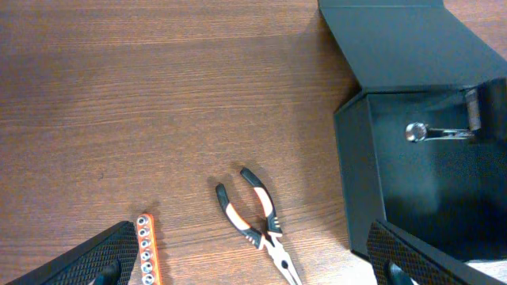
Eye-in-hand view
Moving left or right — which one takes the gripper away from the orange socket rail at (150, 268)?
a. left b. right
b. right
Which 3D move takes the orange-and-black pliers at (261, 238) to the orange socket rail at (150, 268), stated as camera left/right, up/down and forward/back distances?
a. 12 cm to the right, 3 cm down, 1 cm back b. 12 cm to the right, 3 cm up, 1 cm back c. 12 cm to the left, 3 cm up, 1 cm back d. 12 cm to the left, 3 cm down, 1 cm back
d. 12 cm to the left, 3 cm down, 1 cm back
